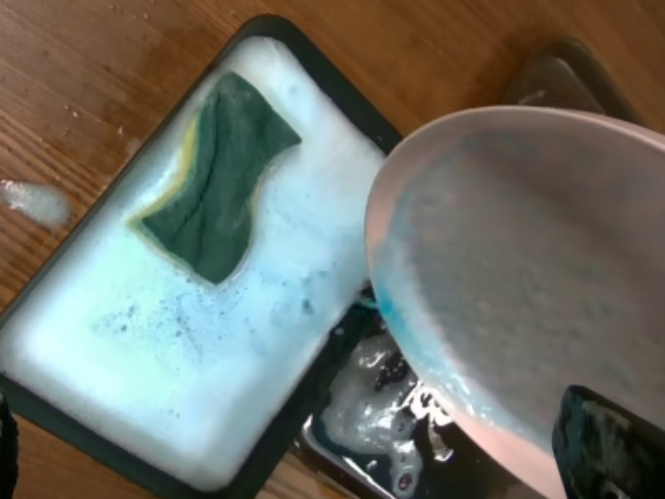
[request] After a 300 millimeters push forward along its pointing axis, is the end effector still shy of the green sponge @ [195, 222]? Write 1 for yes and 0 for no.
[reply] 0
[request] Relative to my fingertips, how far to the side is the green sponge? Reply in plain English.
[reply] Close to 58 millimeters left.
